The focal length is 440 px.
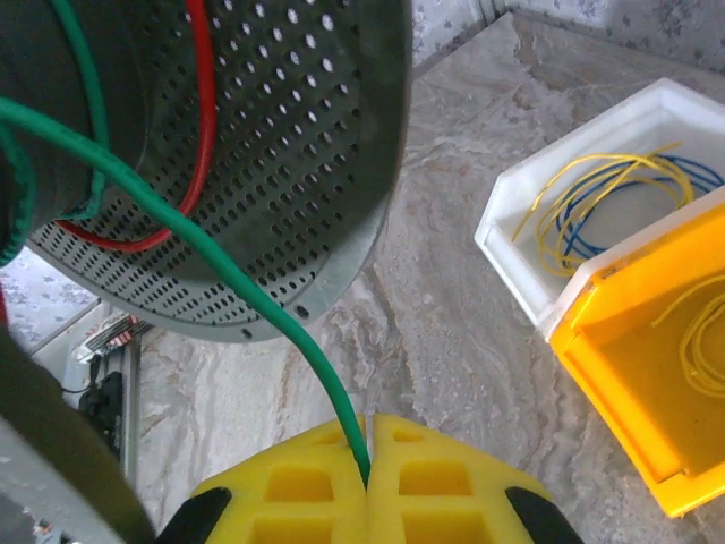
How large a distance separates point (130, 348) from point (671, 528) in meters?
0.62

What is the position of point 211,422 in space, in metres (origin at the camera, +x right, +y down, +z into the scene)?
(-0.162, 0.158, 0.466)

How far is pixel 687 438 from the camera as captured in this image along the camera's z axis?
26.2cm

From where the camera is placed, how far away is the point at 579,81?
493 millimetres

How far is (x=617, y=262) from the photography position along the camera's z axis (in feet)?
0.88

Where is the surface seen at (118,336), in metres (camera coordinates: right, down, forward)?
(-0.344, 0.089, 0.616)

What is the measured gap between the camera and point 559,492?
0.28m

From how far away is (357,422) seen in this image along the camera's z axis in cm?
7.6

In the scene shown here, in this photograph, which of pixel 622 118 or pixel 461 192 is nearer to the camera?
pixel 622 118

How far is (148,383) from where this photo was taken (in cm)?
55.6

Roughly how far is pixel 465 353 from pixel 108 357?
52.6cm

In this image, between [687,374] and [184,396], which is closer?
[687,374]

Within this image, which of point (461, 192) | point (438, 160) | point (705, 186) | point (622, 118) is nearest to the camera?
point (705, 186)

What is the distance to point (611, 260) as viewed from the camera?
0.27 metres

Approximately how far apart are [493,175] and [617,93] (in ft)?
0.49

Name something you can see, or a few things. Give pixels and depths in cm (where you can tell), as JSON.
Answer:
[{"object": "orange bin", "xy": [657, 363], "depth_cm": 29.2}, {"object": "green cable", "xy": [273, 319]}, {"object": "white bin", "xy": [528, 229], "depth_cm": 38.0}, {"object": "spool", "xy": [284, 136]}]

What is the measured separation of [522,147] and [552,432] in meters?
0.30

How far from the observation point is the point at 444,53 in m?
0.71
